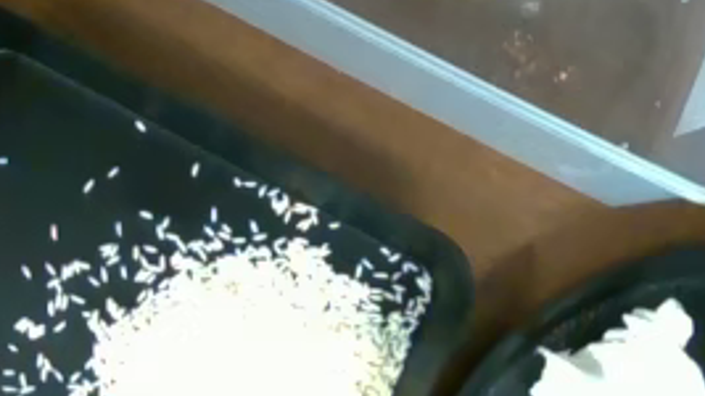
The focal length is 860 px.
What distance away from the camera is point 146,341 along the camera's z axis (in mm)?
401

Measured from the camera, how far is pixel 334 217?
0.421 meters

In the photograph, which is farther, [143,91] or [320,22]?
[143,91]

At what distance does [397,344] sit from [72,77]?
20.3 cm

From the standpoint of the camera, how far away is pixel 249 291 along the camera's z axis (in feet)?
1.348

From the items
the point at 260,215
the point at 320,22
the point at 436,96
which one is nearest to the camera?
the point at 320,22

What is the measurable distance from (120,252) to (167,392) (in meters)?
0.069

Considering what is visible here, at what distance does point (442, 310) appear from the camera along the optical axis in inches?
16.35

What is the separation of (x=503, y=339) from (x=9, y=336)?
0.751 feet

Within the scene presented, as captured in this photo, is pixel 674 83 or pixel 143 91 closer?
pixel 143 91

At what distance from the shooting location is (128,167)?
1.353ft

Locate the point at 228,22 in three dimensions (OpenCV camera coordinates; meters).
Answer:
(-0.064, -0.090, 0.434)

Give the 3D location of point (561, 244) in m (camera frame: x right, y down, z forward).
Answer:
(0.105, 0.023, 0.437)

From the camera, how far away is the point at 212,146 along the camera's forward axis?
16.37 inches

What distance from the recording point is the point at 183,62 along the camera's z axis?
0.427 metres

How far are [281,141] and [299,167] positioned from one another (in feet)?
0.088

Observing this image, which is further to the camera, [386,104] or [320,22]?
[386,104]

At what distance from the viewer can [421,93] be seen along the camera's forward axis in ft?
1.320

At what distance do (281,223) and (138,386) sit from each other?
10.0 centimetres

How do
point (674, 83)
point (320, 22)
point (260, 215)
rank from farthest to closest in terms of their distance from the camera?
1. point (674, 83)
2. point (260, 215)
3. point (320, 22)

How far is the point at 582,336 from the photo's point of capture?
1.375 feet

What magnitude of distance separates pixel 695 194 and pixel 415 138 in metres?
0.141

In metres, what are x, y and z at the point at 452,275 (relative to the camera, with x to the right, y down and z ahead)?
(0.047, 0.036, 0.410)
